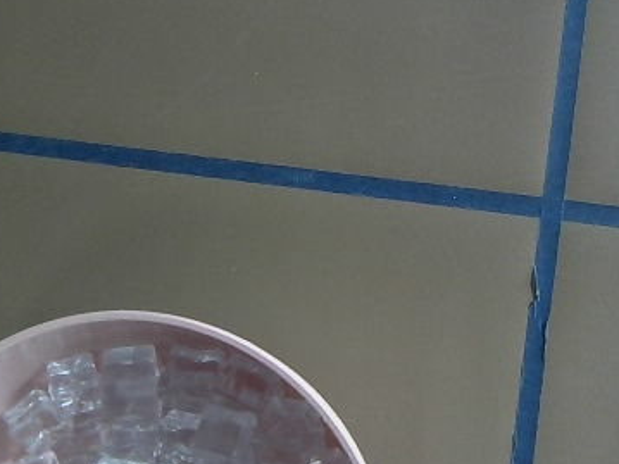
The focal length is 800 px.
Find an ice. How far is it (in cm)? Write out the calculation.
Pixel: (73, 376)
Opposite edges: (67, 358), (80, 412)
Span in the image = sqrt((80 - 67)^2 + (412 - 358)^2) = 56 px
Real span: about 2.4 cm
Distance from the camera = focal length * real span / span in the image = 800 * 2.4 / 56 = 34.3 cm
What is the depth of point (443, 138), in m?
0.389
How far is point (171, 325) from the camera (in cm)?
29.3
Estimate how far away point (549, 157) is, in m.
0.384
